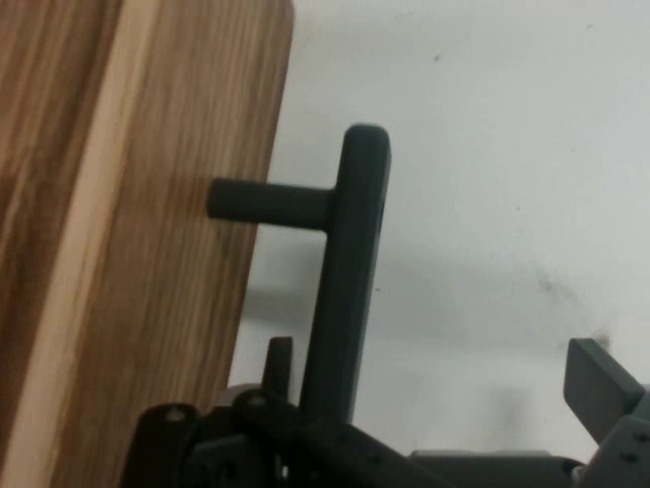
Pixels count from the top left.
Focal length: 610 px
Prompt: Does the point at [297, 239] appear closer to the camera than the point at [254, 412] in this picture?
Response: no

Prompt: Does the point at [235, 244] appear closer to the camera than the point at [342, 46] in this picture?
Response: yes

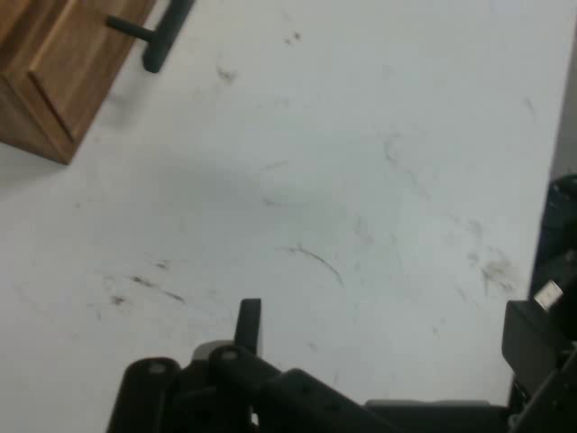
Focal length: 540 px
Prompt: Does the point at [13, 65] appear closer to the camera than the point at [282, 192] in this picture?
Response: yes

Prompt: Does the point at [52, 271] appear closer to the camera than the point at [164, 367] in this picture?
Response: no

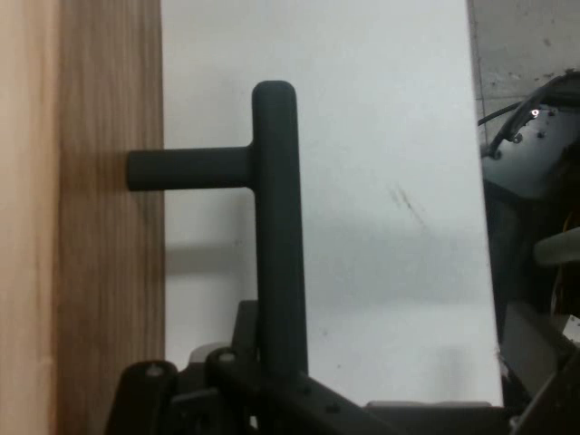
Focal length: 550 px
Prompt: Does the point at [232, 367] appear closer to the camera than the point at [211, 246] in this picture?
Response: yes

